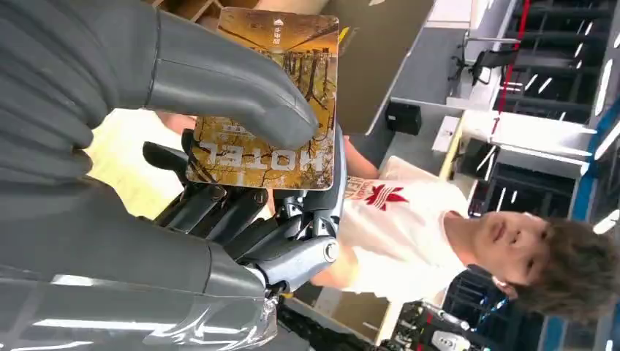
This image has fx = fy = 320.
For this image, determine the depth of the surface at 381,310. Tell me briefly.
The surface at 381,310 sits about 2.83 metres away.
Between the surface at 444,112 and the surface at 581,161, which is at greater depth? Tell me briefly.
the surface at 581,161
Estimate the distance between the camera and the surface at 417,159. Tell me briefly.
The surface at 417,159 sits about 3.11 metres away.
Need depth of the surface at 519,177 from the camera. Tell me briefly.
It's roughly 5.51 metres from the lens.
